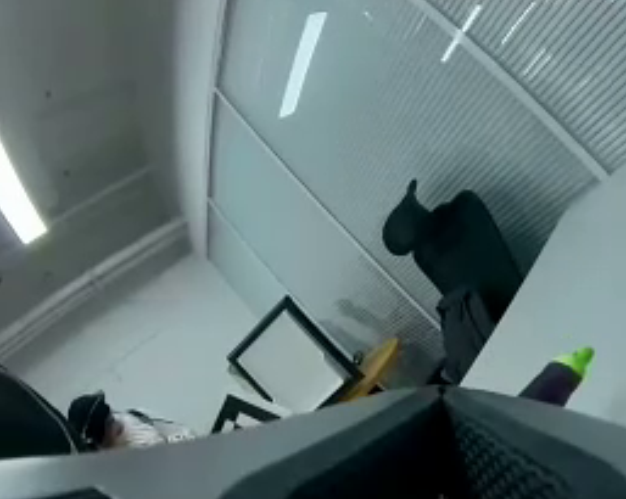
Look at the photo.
**Between point column 478, row 222 and the eggplant at column 554, row 380, how far is it?**
89.8 cm

**Between point column 534, row 359 and point column 149, row 76, how far is it?**
322.9 cm

**Between point column 507, row 69 and point column 154, row 88, how far is it?**
277.5 cm

**Between point column 181, row 412 and point column 449, row 271, how far is it?**
316.7 cm

**Of the eggplant at column 554, row 380 and point column 149, row 76, is the latter farther from the camera?**
Yep

**Need depth of point column 507, row 69 from the camera.**
84.7 cm

**Estimate the camera's range to point column 154, row 88.**
284.1 cm

